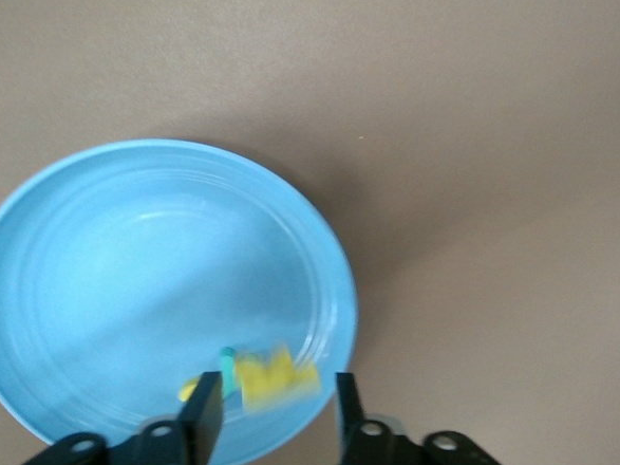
For this image, is pixel (553, 81) less than 0.1 meters away from the camera? Format: JSON -> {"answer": false}
How far is the blurred yellow letter at pixel (268, 377) from me, looking through this camera in meters? Format: JSON -> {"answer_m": 0.239}
I need the actual distance from the blue plate at pixel (120, 266) to the blurred yellow letter at pixel (268, 377), not the on-screen one. Give it in meters. Format: JSON -> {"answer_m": 0.105}
Can you tell how far the blue plate at pixel (120, 266) is from the camera in meters? Format: JSON -> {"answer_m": 0.221}
Depth estimate for pixel (506, 53), please. Give it in meters. Format: JSON -> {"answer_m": 0.230}
How far do you reckon pixel (286, 169) is from pixel (126, 394) in meters? Format: JSON -> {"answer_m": 0.163}
Does the camera see pixel (126, 394) from a shorter distance than pixel (5, 22)? Format: JSON -> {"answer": false}
